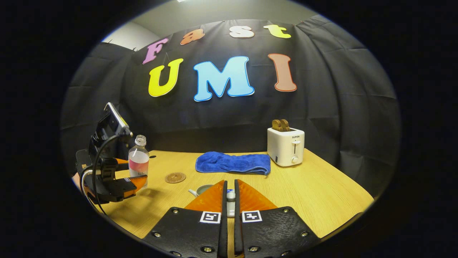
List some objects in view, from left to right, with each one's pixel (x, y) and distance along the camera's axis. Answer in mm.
colorful letter sign: [155, 90]; 647 mm
round brown coaster: [177, 177]; 387 mm
blue towel: [210, 162]; 503 mm
colorful letter sign: [234, 70]; 584 mm
colorful letter sign: [284, 82]; 564 mm
white toaster: [286, 148]; 401 mm

